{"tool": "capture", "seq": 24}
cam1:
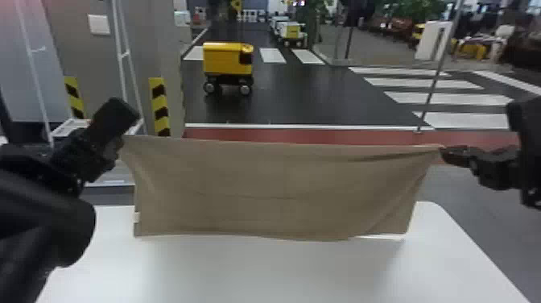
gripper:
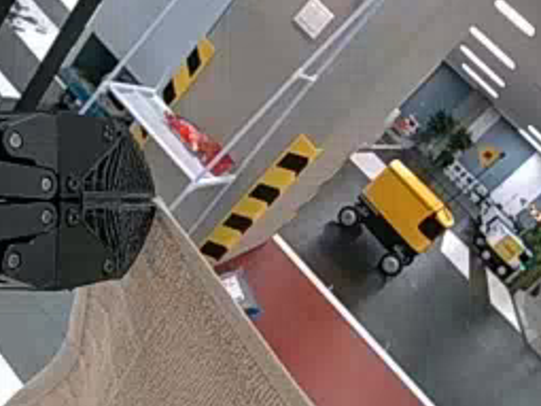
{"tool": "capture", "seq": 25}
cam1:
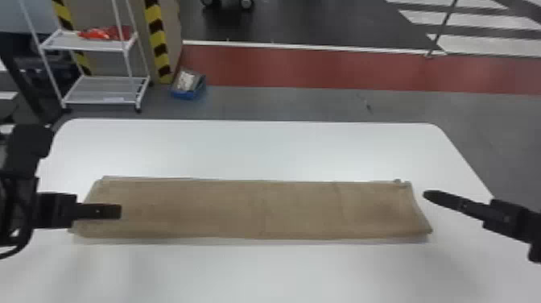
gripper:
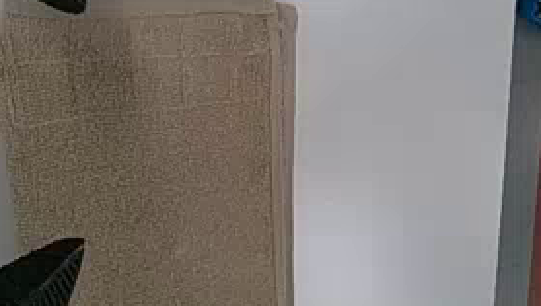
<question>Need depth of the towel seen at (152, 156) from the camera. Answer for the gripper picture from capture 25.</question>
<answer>0.8 feet</answer>
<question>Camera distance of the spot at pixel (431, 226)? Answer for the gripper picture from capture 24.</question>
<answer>12.0 feet</answer>
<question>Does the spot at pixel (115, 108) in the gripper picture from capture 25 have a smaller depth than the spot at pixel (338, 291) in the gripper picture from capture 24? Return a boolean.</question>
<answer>true</answer>
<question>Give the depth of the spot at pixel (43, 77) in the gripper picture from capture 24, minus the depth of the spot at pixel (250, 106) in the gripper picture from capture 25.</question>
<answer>5.0 feet</answer>
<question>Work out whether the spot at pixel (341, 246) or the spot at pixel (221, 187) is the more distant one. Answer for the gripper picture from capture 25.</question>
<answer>the spot at pixel (341, 246)</answer>
